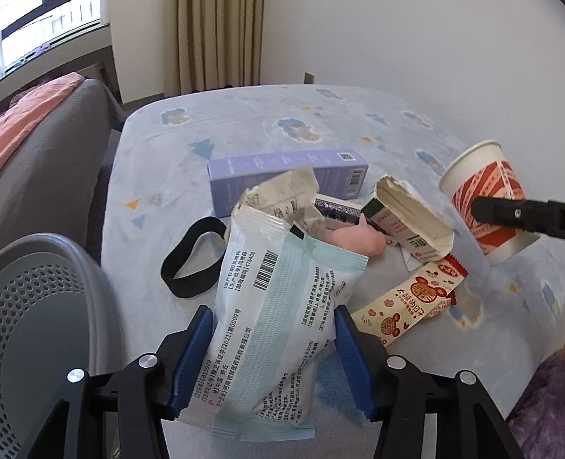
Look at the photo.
Input: Need depth of the white-and-teal packet located at (270, 332) from the camera. No need to be exact. Spell it out.
Output: Ten centimetres.
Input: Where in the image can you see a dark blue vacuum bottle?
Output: Dark blue vacuum bottle not visible.
Input: depth of point (246, 355)
No need to be exact. Spell it out.
Output: Nine centimetres.
